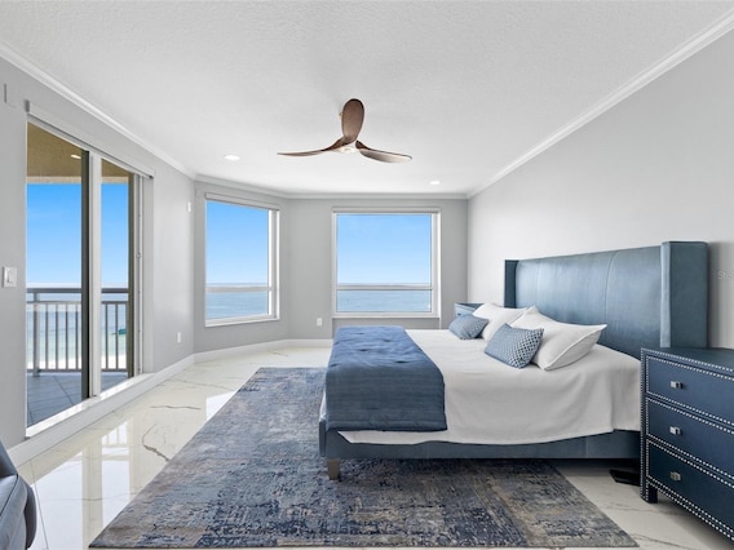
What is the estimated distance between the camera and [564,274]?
3.58 m

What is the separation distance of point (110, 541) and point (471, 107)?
3.42 m

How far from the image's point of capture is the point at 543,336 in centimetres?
276

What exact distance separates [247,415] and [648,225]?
3.25 m

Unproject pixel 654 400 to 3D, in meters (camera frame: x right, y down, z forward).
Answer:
(1.43, 0.63, 2.14)

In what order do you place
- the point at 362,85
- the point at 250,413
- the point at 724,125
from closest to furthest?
the point at 724,125 → the point at 362,85 → the point at 250,413

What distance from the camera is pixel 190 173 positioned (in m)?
5.17

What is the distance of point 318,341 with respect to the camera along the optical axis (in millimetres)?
6633

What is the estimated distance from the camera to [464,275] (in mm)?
6731

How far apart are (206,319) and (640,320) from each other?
16.0 feet

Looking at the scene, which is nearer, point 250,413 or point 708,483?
point 708,483

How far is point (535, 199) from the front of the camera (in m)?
4.32

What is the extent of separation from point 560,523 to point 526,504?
189mm

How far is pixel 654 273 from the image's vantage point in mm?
2556

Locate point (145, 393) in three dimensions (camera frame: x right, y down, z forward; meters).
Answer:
(-2.21, 1.18, 4.05)

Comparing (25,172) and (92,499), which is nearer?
(92,499)

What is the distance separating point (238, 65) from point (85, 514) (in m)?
2.58

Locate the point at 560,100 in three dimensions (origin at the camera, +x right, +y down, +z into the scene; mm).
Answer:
(1395, -1269, 3077)

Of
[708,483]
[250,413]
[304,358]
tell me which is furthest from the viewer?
[304,358]

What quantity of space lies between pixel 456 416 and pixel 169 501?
1595mm

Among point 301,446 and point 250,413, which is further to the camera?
point 250,413

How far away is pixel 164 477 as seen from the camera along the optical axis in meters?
2.36

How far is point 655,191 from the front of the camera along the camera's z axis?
2701mm
